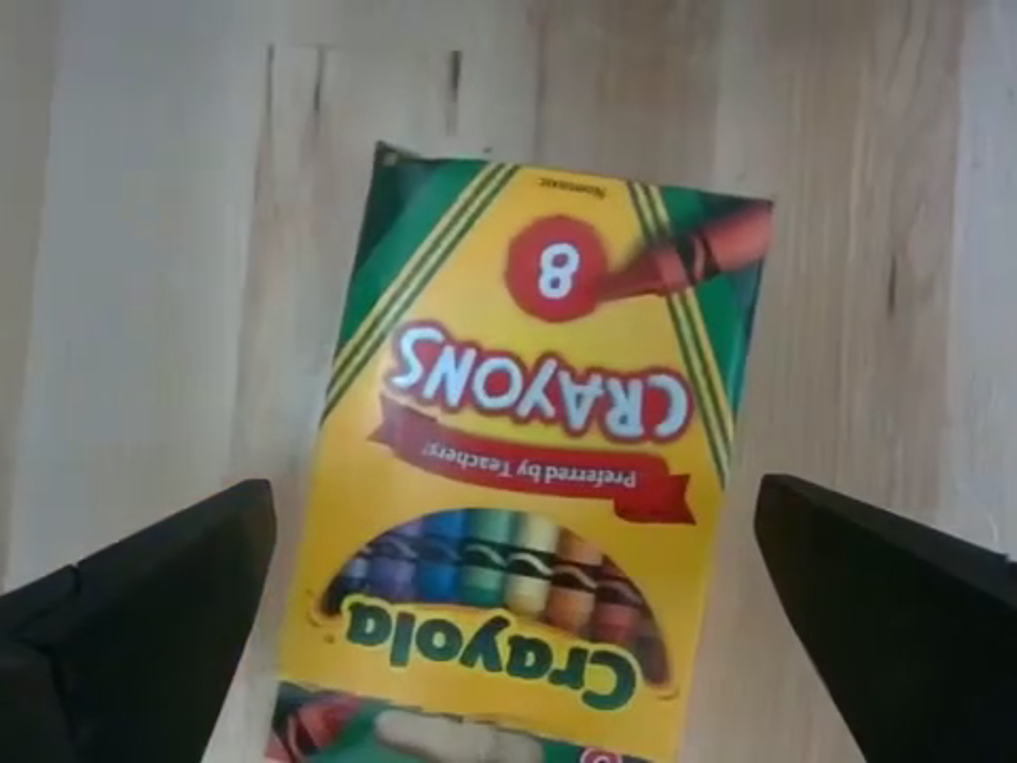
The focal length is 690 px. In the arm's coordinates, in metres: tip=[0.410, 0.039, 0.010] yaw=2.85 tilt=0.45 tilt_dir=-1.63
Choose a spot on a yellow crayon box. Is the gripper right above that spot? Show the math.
Yellow crayon box: at (522, 467)
Spot straight below the gripper: (526, 504)
Gap right in the image ≈ 0.000 m
Gap up in the image ≈ 0.006 m
Image right, in the arm's axes = (cos(yaw), sin(yaw)) = (cos(2.85), sin(2.85)) = (-0.958, 0.287)
Image up, in the arm's axes = (-sin(yaw), cos(yaw)) = (-0.287, -0.958)
Move = gap right × image right + gap up × image up = 0.000 × (-0.958, 0.287) + 0.006 × (-0.287, -0.958) = (-0.002, -0.006) m
Target = tip + move = (0.410, 0.039) + (-0.002, -0.006) = (0.408, 0.033) m
Distance to move = √((-0.002)² + (-0.006)²) = 0.006 m
Lined up (within 0.02 m)? 0.006 < 0.02, so yes
